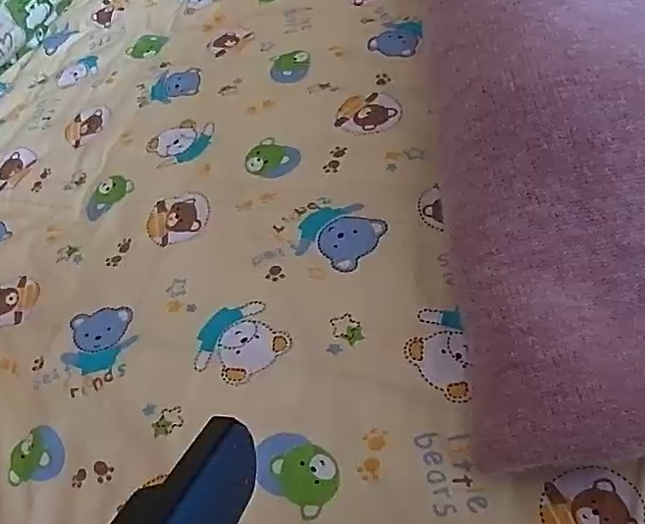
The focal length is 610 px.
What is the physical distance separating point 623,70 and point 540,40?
35mm

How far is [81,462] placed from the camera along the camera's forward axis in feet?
0.734

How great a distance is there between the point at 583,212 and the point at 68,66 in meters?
0.402

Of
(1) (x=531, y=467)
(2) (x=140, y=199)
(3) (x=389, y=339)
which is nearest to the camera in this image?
(1) (x=531, y=467)

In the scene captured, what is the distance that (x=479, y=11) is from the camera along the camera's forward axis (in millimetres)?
235

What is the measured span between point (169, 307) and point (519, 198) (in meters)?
0.159

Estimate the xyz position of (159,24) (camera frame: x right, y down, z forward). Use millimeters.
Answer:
(-132, -175, 425)

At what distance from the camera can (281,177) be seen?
11.88 inches

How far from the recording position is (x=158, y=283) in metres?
0.277

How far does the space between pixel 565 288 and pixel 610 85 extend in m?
0.080

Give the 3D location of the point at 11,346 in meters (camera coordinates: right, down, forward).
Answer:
(-0.158, 0.041, 0.272)

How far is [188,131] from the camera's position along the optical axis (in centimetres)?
34.2

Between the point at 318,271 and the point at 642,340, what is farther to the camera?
the point at 318,271

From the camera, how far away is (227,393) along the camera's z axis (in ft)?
0.761

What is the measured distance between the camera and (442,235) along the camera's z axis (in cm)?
25.9

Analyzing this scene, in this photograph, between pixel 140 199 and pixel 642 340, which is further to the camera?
pixel 140 199

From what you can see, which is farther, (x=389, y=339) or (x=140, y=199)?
(x=140, y=199)

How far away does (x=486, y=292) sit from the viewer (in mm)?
189

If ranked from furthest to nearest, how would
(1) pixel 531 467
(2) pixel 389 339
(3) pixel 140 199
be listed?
(3) pixel 140 199
(2) pixel 389 339
(1) pixel 531 467

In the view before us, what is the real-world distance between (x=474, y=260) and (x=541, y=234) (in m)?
0.024

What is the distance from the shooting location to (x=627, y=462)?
173 millimetres

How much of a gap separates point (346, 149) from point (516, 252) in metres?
0.137

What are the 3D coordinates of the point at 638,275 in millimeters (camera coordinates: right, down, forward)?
(100, 5, 174)
